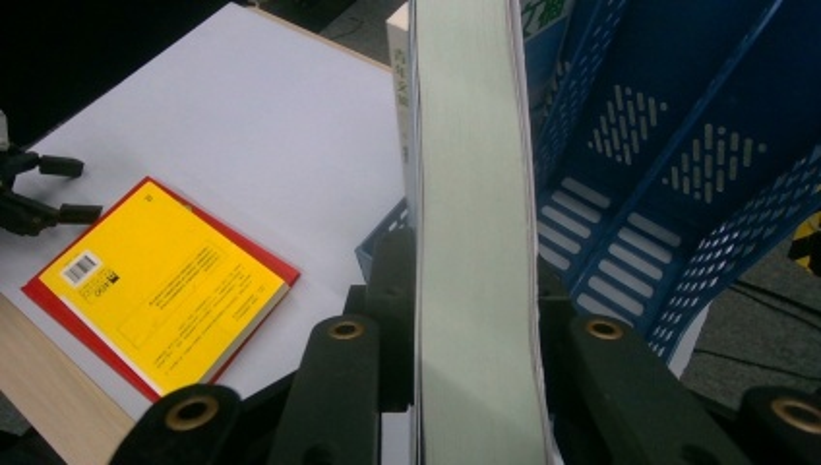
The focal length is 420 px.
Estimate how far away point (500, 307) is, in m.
0.072
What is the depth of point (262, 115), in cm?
56.5
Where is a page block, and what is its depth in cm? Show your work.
Location: (471, 241)
Edge pixels: (417, 235), (535, 229)
Size in the image = √((535 − 417)² + (235 − 229)²) = 118 px
True size ≈ 2.1 cm
Depth = focal length × true size ÷ size in the image = 420 × 2.1 ÷ 118 = 7.5 cm
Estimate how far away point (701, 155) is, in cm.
37.9
